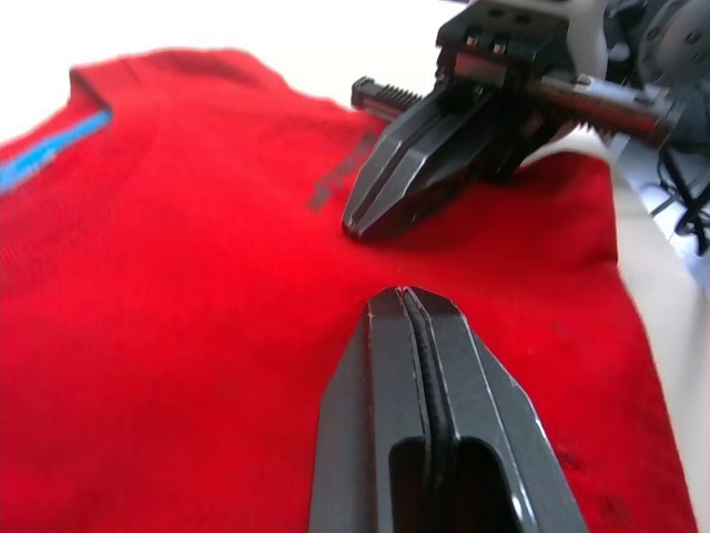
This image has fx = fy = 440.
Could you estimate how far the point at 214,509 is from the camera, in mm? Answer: 72 millimetres
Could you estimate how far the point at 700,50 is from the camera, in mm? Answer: 175 millimetres
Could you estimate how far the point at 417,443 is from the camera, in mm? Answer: 55 millimetres
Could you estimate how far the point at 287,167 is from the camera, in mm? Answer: 146 millimetres
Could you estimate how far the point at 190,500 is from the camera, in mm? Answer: 73 millimetres
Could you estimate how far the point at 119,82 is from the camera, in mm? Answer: 173 millimetres
